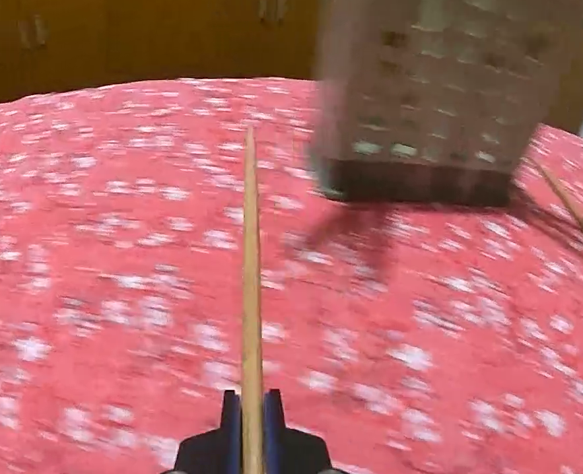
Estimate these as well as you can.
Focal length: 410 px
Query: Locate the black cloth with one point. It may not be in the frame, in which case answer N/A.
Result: N/A
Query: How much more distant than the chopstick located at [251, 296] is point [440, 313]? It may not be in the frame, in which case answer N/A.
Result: 2.1 cm
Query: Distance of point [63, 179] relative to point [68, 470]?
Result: 16.5 cm
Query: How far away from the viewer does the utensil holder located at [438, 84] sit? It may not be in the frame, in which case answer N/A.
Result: 17.3 cm
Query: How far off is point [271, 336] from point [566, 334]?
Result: 14.4 cm
